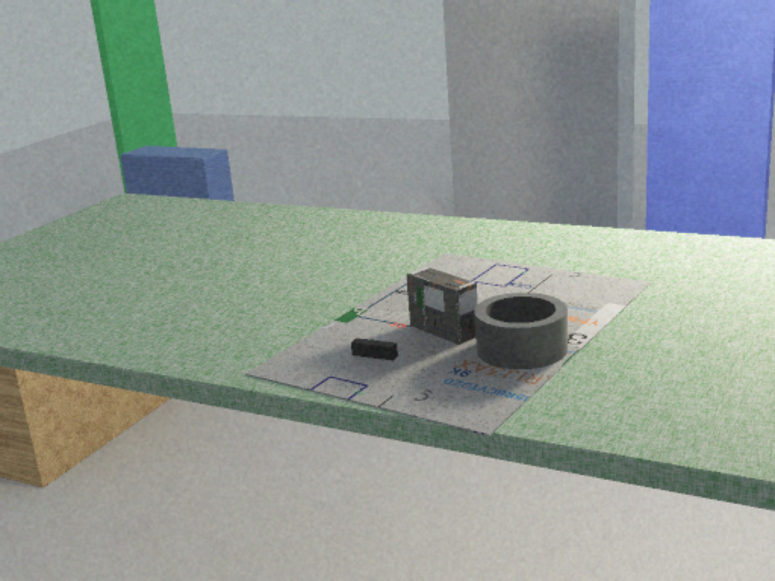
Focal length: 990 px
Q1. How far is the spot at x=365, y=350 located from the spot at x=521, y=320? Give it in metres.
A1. approx. 0.180 m

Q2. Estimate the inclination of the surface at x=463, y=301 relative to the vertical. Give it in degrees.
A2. approx. 1 degree

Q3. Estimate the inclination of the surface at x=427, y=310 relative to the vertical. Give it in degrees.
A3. approx. 0 degrees

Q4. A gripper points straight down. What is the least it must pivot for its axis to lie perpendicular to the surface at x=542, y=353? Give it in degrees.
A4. approx. 90 degrees

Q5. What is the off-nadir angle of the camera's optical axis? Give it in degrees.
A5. approx. 69 degrees

